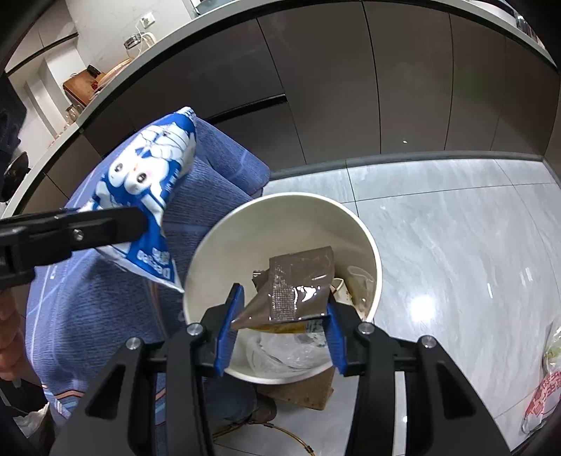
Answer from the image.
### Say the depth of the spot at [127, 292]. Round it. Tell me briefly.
The spot at [127, 292] is at a depth of 5 in.

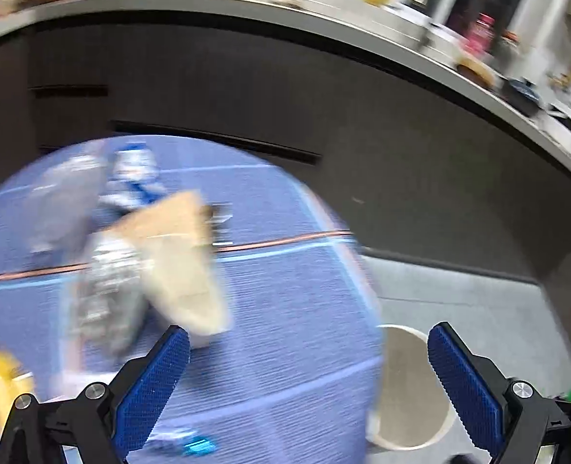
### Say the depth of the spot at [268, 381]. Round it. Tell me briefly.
The spot at [268, 381] is at a depth of 9 in.

